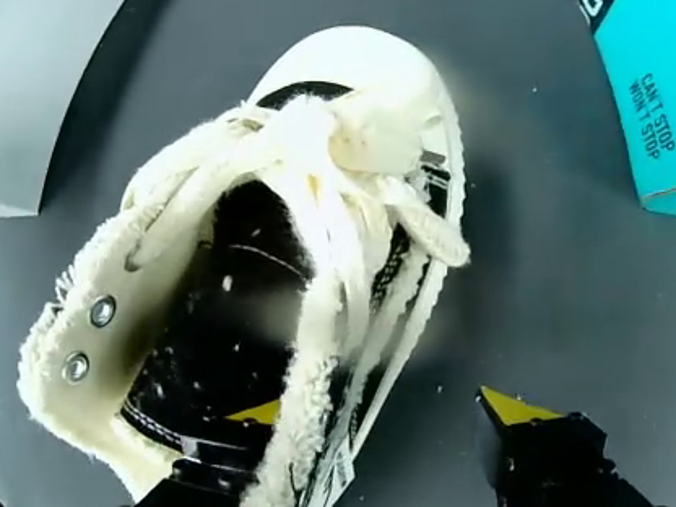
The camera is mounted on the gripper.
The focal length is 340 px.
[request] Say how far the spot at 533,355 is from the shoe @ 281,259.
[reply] 12.1 cm
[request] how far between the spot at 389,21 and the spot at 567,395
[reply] 22.6 cm
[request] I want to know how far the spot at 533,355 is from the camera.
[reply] 13.4 cm
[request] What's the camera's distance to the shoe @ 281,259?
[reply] 9.5 cm
